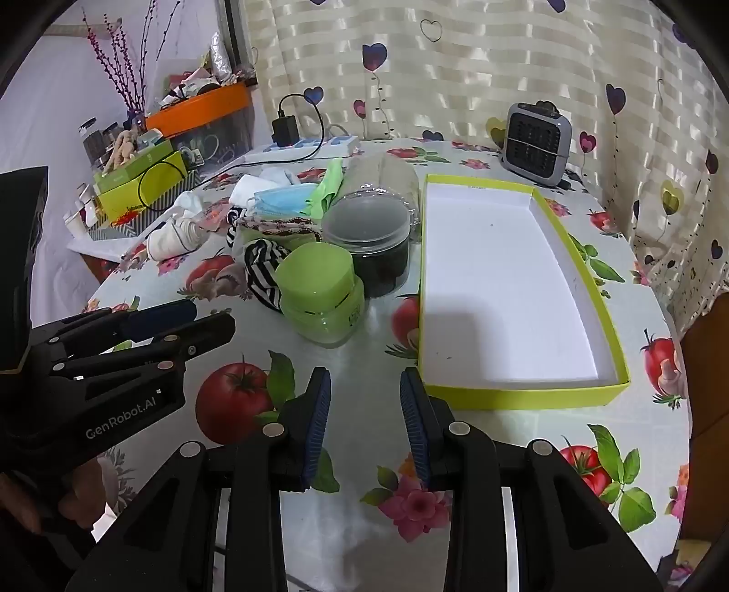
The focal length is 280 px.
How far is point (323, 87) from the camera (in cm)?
48.8
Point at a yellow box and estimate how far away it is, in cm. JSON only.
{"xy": [160, 177], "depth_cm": 45.8}
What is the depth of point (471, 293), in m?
0.225
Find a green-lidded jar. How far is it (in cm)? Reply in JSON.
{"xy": [322, 294], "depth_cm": 16.4}
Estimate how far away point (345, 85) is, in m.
0.481
